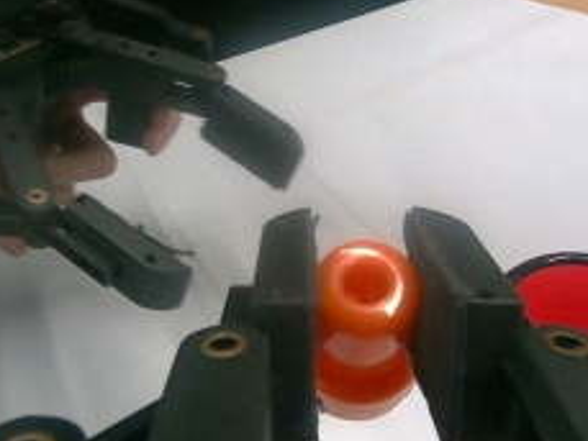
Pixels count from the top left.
Query: Need depth of the spot at pixel (198, 39) from the camera.
Result: About 0.216m
Query: Which of the two, the spot at pixel (301, 14) or the spot at pixel (378, 303), is further from the camera?
Result: The spot at pixel (301, 14)
Query: How much deeper does the spot at pixel (532, 32) sit in the image than the spot at pixel (55, 103)?
Result: About 0.229m
Query: Estimate the distance from the camera to the spot at pixel (50, 216).
Result: About 0.159m
